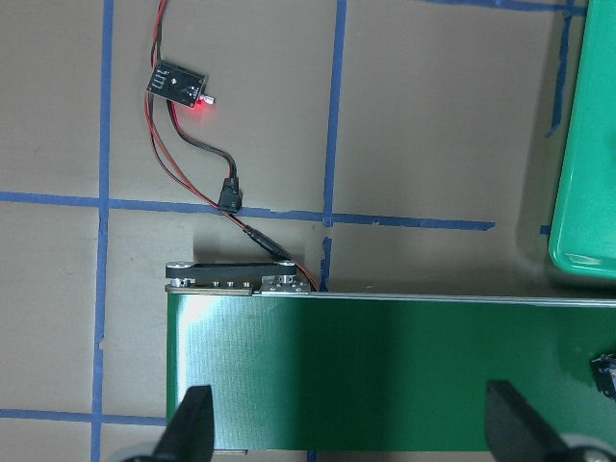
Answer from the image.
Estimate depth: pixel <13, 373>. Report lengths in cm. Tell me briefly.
Pixel <13, 373> lies at roughly 48.6 cm from the camera.
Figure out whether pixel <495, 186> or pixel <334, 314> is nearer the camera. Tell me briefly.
Of pixel <334, 314> and pixel <495, 186>, the one in front from the camera's view is pixel <334, 314>.
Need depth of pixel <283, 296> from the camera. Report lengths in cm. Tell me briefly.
Seen from the camera, pixel <283, 296> lies at a depth of 41.6 cm.
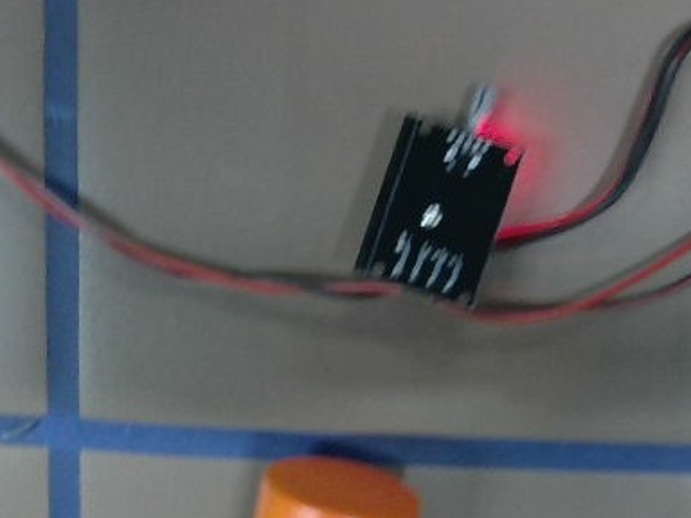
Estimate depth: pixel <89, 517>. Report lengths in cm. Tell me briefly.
Pixel <89, 517> lies at roughly 26.5 cm from the camera.
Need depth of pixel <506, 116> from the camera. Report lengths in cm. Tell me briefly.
Seen from the camera, pixel <506, 116> lies at a depth of 25.1 cm.
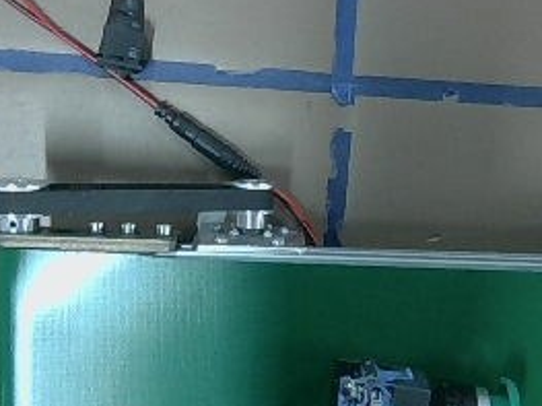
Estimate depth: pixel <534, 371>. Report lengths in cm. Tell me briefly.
Pixel <534, 371> lies at roughly 41.2 cm from the camera.
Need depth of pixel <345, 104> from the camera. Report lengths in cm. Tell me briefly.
Seen from the camera, pixel <345, 104> lies at a depth of 46.8 cm.
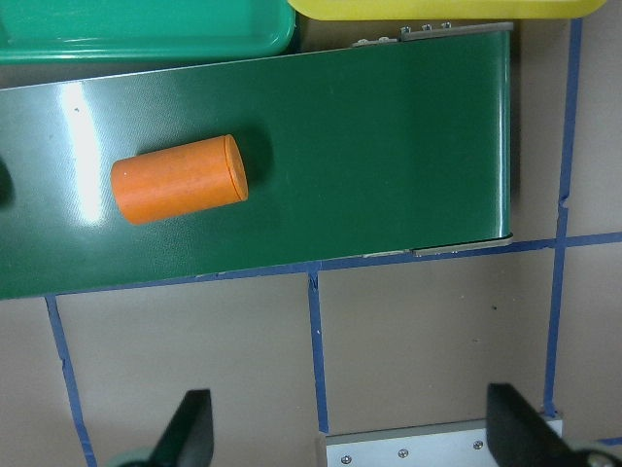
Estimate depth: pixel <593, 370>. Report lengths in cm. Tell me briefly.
Pixel <593, 370> lies at roughly 47.1 cm from the camera.
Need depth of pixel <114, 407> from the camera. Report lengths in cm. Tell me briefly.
Seen from the camera, pixel <114, 407> lies at a depth of 45.3 cm.
